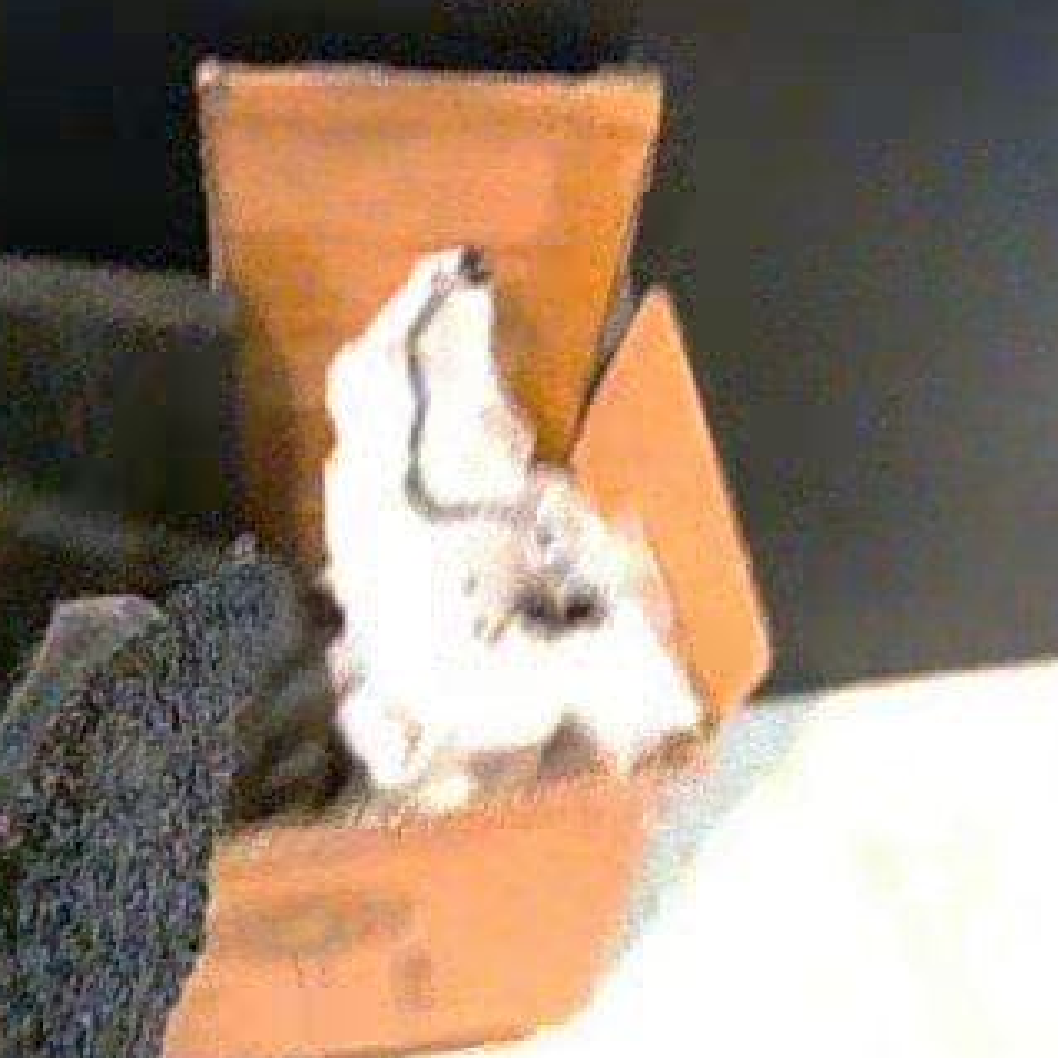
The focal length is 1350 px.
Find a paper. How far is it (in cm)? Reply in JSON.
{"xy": [472, 578], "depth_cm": 46.4}
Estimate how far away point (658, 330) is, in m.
0.50
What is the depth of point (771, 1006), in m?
0.73
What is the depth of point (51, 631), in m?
0.09
